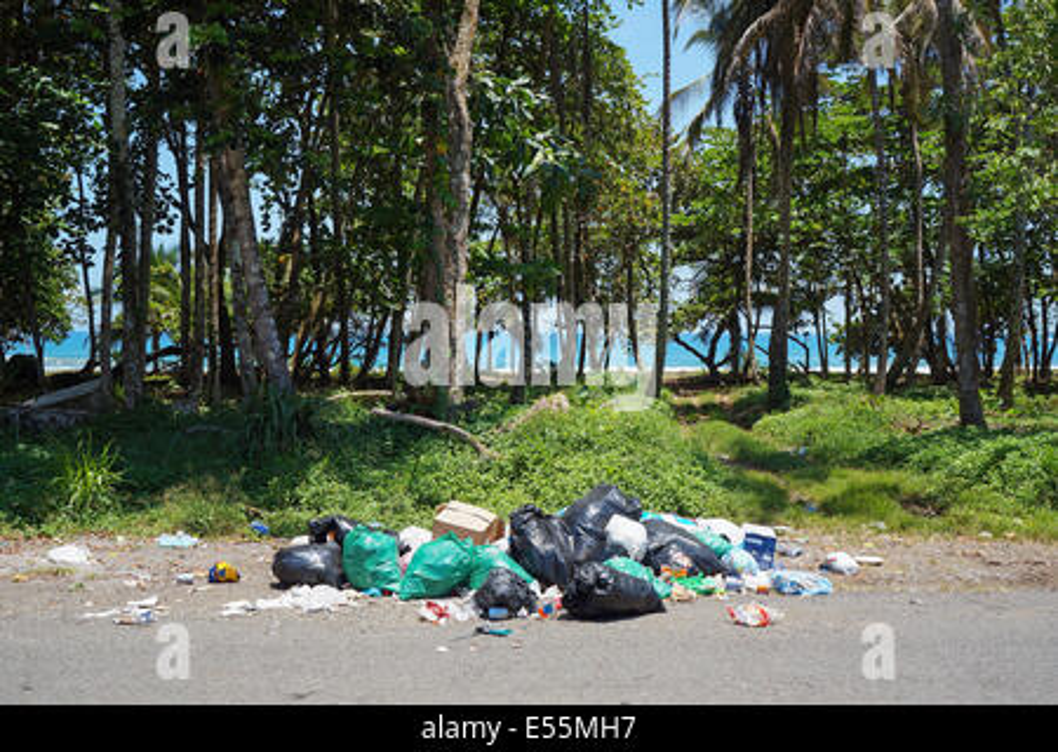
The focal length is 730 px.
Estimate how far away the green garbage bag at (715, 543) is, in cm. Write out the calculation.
Opposite edges: (696, 528), (726, 556)
Real size ≈ 37.0 cm
Size in pixels = √((726 - 696)² + (556 - 528)²) = 41 px
Depth = focal length · real size / size in pixels = 730 · 37.0 / 41 = 658.8 cm
